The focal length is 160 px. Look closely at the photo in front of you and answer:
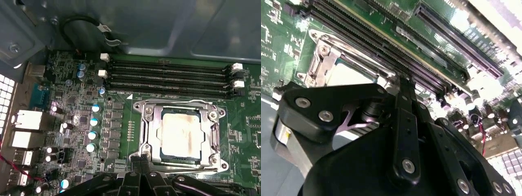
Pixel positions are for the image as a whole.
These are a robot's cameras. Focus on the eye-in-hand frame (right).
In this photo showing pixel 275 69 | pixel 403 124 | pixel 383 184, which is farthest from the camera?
pixel 275 69

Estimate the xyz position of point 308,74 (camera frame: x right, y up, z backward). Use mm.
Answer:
(-84, 23, -164)

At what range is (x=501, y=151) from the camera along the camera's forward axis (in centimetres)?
16.4

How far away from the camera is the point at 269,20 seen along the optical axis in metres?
0.14

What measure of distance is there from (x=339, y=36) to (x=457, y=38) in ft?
0.31

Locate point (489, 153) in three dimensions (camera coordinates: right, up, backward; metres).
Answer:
(0.107, -0.061, -0.175)

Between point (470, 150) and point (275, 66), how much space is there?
0.20 m

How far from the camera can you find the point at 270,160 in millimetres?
170

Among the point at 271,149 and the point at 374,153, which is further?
the point at 271,149

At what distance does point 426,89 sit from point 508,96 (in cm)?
8.1

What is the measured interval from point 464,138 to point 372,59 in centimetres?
9.9

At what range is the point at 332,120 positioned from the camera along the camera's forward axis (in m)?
0.07

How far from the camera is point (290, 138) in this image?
0.236 ft

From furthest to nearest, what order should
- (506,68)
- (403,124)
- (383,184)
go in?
(506,68) > (403,124) > (383,184)

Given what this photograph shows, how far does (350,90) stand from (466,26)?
0.10 m

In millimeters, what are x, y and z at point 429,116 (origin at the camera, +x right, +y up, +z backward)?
(27, -14, -115)

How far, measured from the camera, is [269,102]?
201 mm

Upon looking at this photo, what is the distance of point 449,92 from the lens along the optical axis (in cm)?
14.9

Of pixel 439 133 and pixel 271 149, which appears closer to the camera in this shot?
pixel 439 133

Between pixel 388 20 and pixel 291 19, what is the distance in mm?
83

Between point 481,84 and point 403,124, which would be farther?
point 481,84

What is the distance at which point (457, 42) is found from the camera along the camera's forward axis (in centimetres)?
11.9

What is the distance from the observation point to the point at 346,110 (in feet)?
0.30
